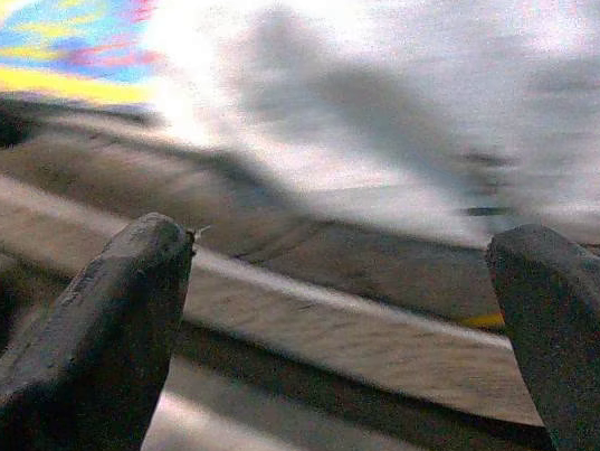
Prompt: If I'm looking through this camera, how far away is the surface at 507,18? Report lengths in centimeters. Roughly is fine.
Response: 12 centimeters.

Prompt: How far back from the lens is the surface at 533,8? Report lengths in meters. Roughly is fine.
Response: 0.12 meters.

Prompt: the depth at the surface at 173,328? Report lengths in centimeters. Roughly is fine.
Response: 9 centimeters.

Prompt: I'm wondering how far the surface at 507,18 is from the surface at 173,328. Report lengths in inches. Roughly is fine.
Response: 4 inches.

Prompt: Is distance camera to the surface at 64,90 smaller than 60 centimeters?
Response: Yes.

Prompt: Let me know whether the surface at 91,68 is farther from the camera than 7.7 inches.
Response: Yes.

